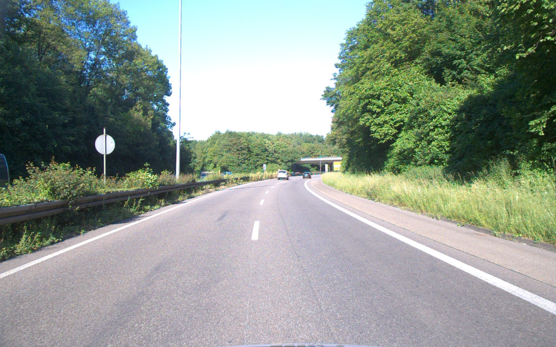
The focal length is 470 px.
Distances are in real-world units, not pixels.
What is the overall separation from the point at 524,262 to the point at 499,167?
39.0 feet

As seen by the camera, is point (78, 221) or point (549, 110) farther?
point (549, 110)

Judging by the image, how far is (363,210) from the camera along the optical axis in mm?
19821

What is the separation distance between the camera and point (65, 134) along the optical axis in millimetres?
46201

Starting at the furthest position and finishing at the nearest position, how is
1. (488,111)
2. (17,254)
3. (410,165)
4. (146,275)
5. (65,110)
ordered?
1. (65,110)
2. (410,165)
3. (488,111)
4. (17,254)
5. (146,275)

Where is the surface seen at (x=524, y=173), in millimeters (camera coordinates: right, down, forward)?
(9093, 85, 17538)

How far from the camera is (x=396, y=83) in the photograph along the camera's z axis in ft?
119

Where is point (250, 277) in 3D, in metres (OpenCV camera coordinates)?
(-0.47, 1.50, 6.85)

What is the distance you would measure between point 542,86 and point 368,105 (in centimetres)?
1912

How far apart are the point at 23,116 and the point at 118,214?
31.3m

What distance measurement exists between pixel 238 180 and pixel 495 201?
42630 mm

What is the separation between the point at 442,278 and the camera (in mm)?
7060

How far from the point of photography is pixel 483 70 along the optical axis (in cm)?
2998

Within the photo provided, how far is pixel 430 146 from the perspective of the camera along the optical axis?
28709mm

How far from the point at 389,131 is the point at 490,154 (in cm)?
1452

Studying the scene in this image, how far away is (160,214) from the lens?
16548 mm

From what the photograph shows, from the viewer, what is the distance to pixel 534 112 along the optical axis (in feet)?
55.6

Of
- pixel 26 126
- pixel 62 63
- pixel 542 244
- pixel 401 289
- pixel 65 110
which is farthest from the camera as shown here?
pixel 62 63

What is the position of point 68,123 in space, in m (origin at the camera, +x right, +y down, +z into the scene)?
(-21.86, -4.56, 47.81)

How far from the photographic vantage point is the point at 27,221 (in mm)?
9566

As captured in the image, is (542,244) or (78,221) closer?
(542,244)

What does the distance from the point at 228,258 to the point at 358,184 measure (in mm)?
26641

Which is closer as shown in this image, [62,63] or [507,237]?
[507,237]
